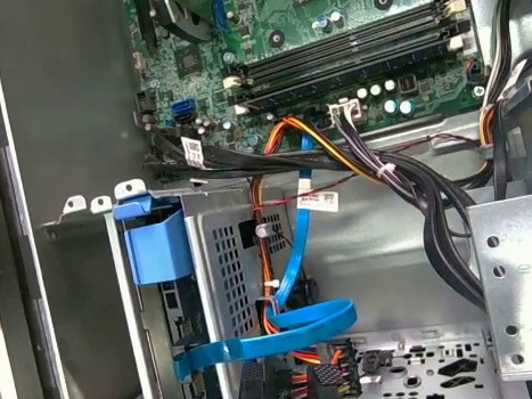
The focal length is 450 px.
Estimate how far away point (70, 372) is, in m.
0.242
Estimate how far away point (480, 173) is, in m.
0.252
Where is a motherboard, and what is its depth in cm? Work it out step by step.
Pixel: (259, 27)
Edge pixels: (132, 42), (476, 42)
Size in pixels = 476 - 132 = 344 px
Actual size ~ 25.4 cm
Depth = focal length * actual size / size in pixels = 450 * 25.4 / 344 = 33.2 cm
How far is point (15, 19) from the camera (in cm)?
24.8
